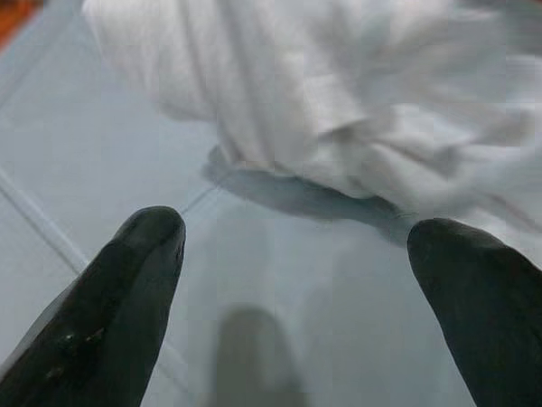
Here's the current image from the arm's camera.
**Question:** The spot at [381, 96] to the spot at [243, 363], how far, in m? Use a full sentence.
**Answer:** Measured point to point, the spot at [381, 96] and the spot at [243, 363] are 0.109 m apart.

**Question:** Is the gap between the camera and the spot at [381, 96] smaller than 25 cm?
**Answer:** Yes.

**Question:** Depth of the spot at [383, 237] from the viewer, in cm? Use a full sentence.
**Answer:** From the viewpoint of this photo, the spot at [383, 237] is 16.1 cm away.

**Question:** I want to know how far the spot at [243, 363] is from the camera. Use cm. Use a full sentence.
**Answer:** From the lens, the spot at [243, 363] is about 11.8 cm away.

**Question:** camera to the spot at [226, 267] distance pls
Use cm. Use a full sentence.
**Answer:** The spot at [226, 267] appears at a camera distance of 14.2 cm.

